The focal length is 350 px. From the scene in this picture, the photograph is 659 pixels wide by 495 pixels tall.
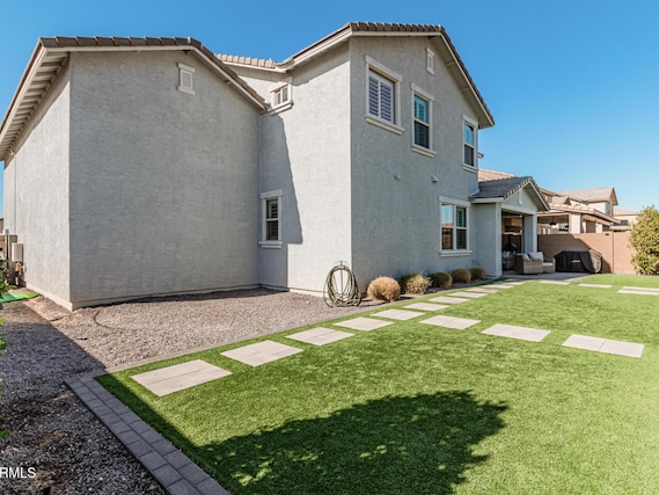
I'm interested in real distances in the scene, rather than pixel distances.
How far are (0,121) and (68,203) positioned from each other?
7739mm

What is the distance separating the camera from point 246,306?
8935 mm

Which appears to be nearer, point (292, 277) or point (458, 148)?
point (292, 277)

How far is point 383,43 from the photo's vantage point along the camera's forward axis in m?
10.8

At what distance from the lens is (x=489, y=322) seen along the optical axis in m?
6.84

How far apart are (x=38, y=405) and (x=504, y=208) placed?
15999mm

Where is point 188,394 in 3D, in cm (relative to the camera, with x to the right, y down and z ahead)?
(-154, 160, 375)

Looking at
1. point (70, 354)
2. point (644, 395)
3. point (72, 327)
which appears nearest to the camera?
point (644, 395)

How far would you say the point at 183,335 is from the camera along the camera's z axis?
6224mm

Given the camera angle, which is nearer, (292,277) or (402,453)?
(402,453)

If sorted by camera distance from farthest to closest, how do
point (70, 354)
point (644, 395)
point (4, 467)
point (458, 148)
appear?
point (458, 148)
point (70, 354)
point (644, 395)
point (4, 467)

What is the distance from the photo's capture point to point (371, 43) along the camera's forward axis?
10257 mm

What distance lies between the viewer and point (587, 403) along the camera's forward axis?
344cm

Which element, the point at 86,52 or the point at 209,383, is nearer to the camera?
the point at 209,383

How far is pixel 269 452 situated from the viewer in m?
2.69

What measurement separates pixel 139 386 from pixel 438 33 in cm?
1363

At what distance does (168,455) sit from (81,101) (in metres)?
8.93

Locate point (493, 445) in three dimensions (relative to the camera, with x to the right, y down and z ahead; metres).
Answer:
(1.29, 1.55, 2.73)

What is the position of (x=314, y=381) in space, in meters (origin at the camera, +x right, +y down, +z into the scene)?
(-0.18, 1.58, 4.08)

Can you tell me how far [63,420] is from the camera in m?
3.30

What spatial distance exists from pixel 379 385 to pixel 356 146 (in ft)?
23.7

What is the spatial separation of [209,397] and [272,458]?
54.1 inches

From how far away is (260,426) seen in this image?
309 cm
